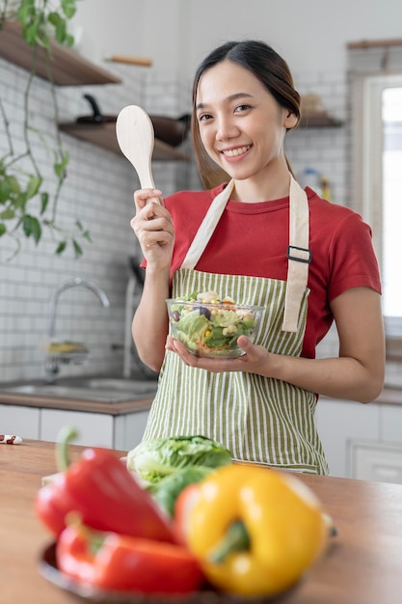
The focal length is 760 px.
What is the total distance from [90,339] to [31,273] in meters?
0.64

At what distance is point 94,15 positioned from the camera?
3850mm

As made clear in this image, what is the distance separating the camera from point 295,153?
4.26 meters

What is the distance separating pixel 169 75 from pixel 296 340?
9.85 feet

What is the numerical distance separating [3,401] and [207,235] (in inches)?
56.4

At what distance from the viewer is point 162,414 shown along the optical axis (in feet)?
5.35

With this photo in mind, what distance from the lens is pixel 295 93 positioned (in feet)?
5.51

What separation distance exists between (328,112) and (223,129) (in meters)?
2.76

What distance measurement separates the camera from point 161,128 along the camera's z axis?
12.5 feet

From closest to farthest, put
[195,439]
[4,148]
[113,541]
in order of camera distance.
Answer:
[113,541] < [195,439] < [4,148]

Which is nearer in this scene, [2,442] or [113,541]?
[113,541]

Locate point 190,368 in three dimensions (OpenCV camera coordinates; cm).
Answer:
(-2, 14, 162)

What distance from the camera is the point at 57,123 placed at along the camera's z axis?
11.3 ft

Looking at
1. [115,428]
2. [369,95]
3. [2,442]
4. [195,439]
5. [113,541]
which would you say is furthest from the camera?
[369,95]

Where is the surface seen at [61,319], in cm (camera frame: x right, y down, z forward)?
(-67, 9, 361)

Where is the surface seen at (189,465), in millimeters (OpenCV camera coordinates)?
(-16, 221, 1021)

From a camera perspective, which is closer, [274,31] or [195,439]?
[195,439]

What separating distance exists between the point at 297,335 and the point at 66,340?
217 cm

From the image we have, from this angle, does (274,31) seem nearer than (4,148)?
No

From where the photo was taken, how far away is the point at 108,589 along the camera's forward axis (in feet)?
1.94

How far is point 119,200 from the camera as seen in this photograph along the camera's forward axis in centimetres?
414

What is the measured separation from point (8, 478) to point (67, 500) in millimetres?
627

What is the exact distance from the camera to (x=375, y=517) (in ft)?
3.54
